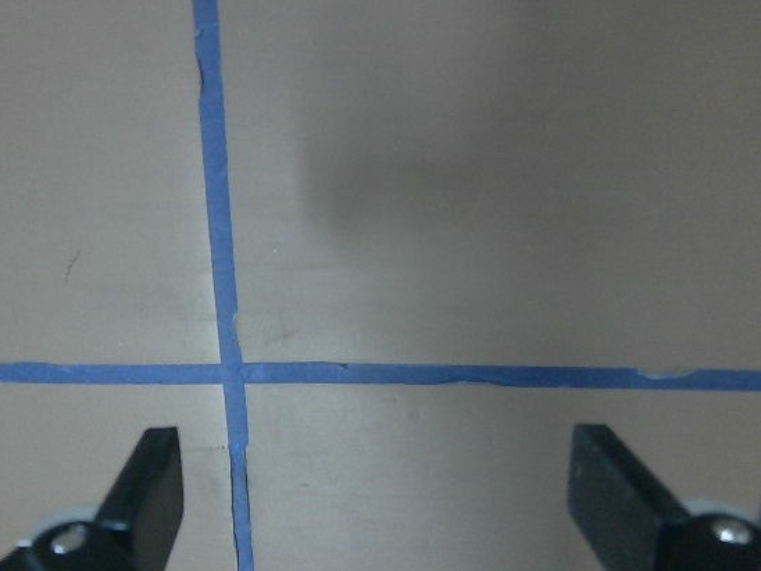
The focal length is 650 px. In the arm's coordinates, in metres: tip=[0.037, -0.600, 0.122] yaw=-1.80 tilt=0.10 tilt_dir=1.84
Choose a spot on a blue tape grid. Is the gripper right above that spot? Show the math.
Blue tape grid: at (231, 374)
Going straight down, the gripper lands at: (386, 302)
Gap right in the image ≈ -0.071 m
Gap up in the image ≈ -0.035 m
Image right, in the arm's axes = (cos(yaw), sin(yaw)) = (cos(-1.80), sin(-1.80)) = (-0.227, -0.974)
Image up, in the arm's axes = (-sin(yaw), cos(yaw)) = (0.974, -0.227)
Move = gap right × image right + gap up × image up = -0.071 × (-0.227, -0.974) + (-0.035) × (0.974, -0.227) = (-0.018, 0.077) m
Target = tip + move = (0.037, -0.600) + (-0.018, 0.077) = (0.019, -0.523) m
Distance to move = √((-0.018)² + 0.077²) = 0.079 m
Lined up (within 0.02 m)? 0.079 ≥ 0.02, so no
